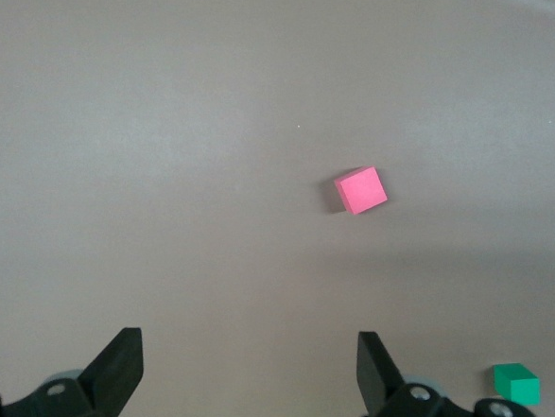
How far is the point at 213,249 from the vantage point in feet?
2.168

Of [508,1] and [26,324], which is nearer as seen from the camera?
[508,1]

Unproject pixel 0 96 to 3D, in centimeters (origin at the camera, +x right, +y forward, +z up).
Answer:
(-48.4, 63.1, 19.5)

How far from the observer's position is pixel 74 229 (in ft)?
2.155

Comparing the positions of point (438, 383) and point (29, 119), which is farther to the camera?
point (438, 383)

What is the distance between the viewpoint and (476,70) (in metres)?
0.626

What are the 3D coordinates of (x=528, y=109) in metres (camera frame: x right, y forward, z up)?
(0.433, 0.632, 0.171)

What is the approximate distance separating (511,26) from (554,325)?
0.538m

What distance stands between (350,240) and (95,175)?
470 mm

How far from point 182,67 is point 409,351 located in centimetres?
65.6

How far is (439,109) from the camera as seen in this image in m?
0.633

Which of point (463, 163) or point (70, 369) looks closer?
point (463, 163)

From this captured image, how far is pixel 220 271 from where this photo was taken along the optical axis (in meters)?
0.665

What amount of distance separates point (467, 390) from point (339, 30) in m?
0.697

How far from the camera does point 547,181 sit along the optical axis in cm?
64.5

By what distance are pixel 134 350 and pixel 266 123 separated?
1.756 ft

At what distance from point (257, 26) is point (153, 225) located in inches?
15.30

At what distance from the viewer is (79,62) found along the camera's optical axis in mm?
626

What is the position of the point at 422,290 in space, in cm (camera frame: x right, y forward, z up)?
(26.4, 66.9, -15.1)

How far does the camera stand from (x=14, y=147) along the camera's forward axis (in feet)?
2.103

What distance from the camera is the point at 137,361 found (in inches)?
5.77
